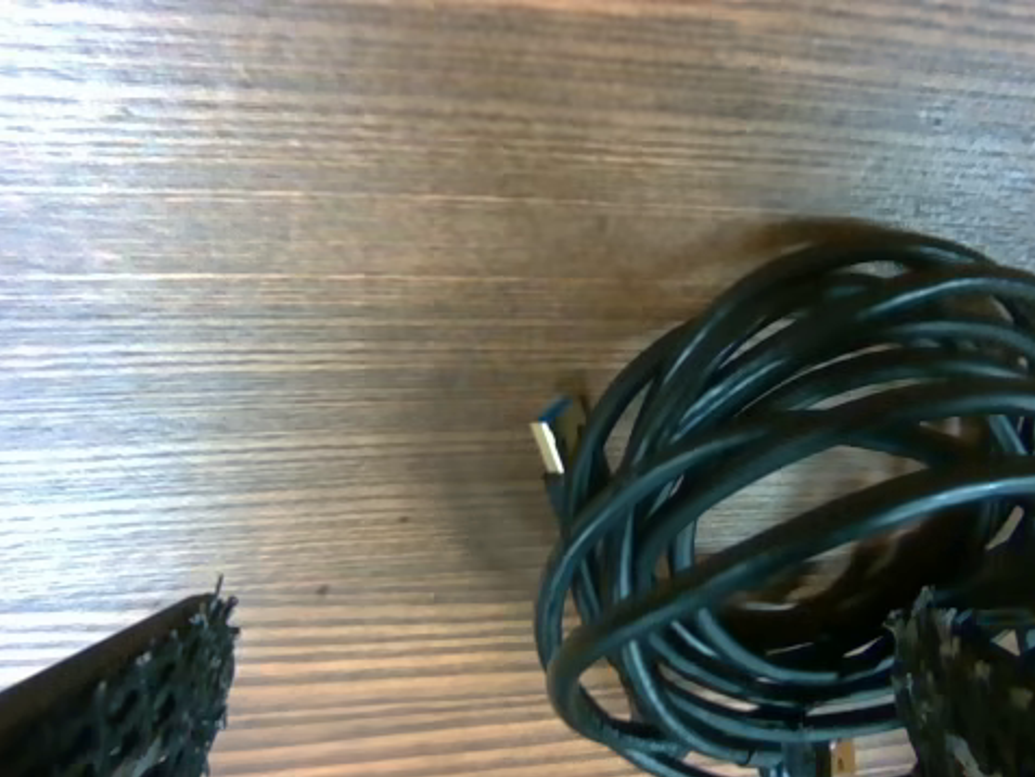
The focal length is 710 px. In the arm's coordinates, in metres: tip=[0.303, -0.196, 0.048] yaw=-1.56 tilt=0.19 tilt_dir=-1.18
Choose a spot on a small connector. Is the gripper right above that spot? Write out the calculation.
Small connector: pixel (556, 430)
Where the gripper would land: (521, 441)
Gap right in the picture ≈ 0.008 m
Gap up in the picture ≈ 0.003 m
Picture right, in the arm's axes = (cos(yaw), sin(yaw)) = (cos(-1.56), sin(-1.56)) = (0.011, -1.000)
Picture up, in the arm's axes = (-sin(yaw), cos(yaw)) = (1.000, 0.011)
Move = gap right × picture right + gap up × picture up = 0.008 × (0.011, -1.000) + 0.003 × (1.000, 0.011) = (0.003, -0.008) m
Goal = tip + move = (0.303, -0.196) + (0.003, -0.008) = (0.306, -0.204) m
Length of the move = √(0.003² + (-0.008)²) = 0.009 m
Lined up (within 0.02 m)? 0.009 < 0.02, so yes
